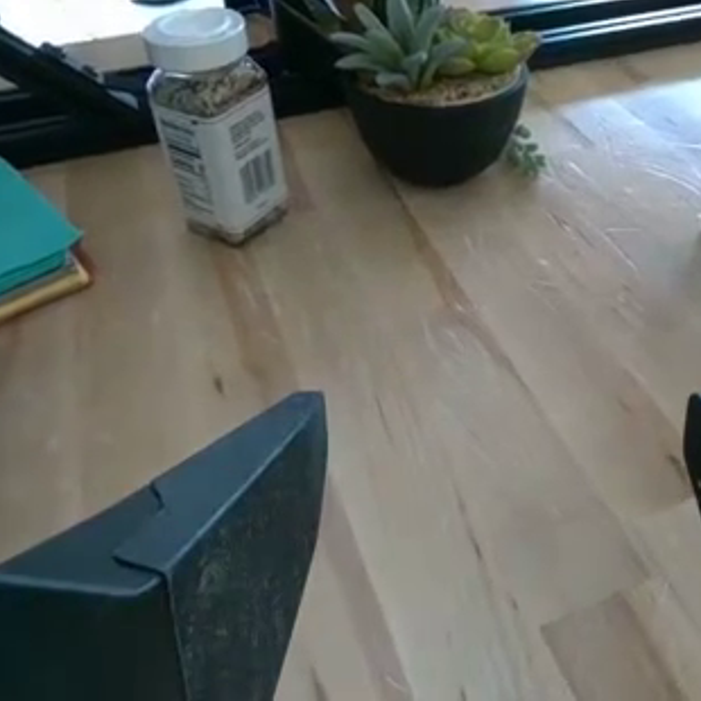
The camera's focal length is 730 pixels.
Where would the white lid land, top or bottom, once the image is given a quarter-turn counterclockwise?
bottom
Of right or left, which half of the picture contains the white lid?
left
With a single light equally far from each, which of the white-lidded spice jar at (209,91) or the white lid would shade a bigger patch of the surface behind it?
the white-lidded spice jar
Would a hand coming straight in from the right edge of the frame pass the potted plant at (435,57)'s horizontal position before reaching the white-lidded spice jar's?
yes
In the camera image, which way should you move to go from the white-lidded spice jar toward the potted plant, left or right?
right
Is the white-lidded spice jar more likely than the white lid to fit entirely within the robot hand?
no
